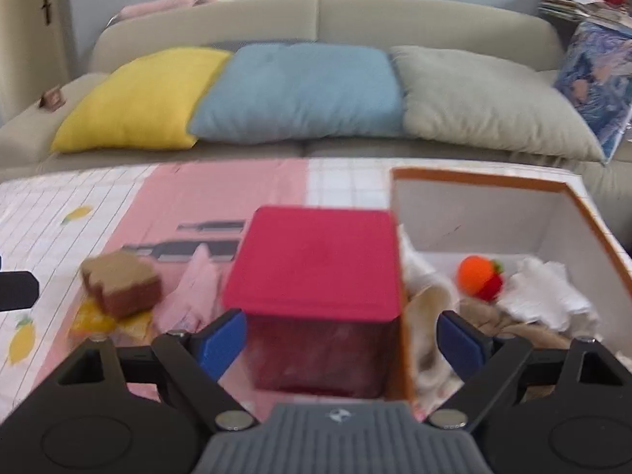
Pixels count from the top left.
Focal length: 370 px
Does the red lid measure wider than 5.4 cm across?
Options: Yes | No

Yes

